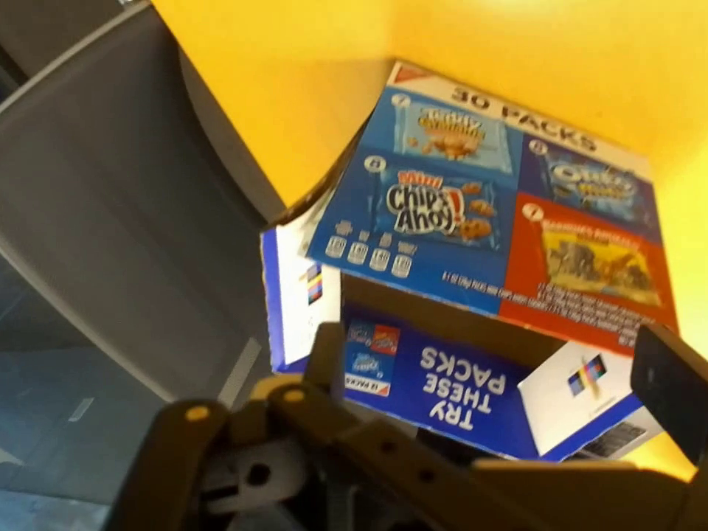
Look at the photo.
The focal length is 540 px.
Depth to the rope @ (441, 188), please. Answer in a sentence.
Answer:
This photo doesn't show any rope.
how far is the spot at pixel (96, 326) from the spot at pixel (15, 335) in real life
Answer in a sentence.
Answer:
As the crow flies, the spot at pixel (15, 335) to the spot at pixel (96, 326) is 375.2 centimetres.
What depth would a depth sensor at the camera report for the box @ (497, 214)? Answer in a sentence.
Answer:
Relative to the camera, the box @ (497, 214) sits at a depth of 37.2 centimetres.
